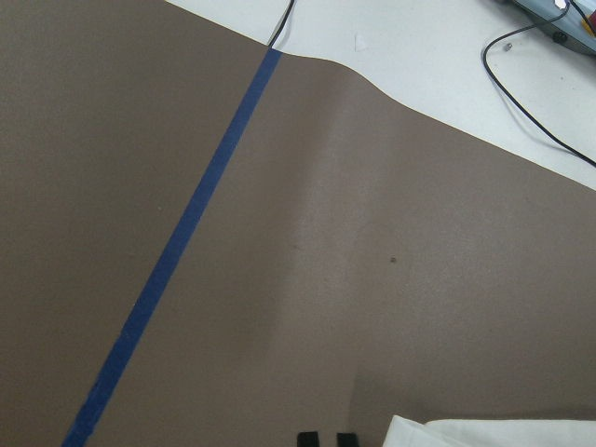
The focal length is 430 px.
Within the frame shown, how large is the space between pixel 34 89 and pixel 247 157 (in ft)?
0.43

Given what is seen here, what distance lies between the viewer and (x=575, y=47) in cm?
53.9

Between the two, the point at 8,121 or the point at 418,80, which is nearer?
the point at 8,121

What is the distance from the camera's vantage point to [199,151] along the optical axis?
264mm

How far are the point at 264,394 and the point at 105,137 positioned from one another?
0.17 meters

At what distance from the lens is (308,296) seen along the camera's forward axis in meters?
0.24

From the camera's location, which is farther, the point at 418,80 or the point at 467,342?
the point at 418,80

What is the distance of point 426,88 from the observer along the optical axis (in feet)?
1.53

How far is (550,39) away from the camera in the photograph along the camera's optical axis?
1.784ft

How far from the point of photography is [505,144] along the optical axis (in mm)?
463

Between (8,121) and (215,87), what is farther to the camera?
(215,87)

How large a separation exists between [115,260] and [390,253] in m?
0.16

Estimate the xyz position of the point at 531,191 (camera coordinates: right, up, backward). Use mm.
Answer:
(166, 25, -308)

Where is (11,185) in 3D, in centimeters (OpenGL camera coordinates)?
(-15.4, 2.2, -23.2)

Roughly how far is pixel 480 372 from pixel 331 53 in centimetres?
34.4

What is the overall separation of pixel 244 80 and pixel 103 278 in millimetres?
156

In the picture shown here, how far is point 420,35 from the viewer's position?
496 mm

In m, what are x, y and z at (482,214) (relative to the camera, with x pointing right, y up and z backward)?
(0.124, 0.008, -0.291)

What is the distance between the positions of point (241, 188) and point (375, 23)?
1.079 ft

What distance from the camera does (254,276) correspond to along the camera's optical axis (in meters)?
0.24

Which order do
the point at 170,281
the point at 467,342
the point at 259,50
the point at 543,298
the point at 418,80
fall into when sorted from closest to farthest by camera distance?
the point at 170,281 < the point at 467,342 < the point at 543,298 < the point at 259,50 < the point at 418,80

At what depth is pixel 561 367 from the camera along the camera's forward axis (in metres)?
0.26

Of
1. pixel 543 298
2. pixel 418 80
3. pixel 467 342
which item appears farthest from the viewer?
pixel 418 80
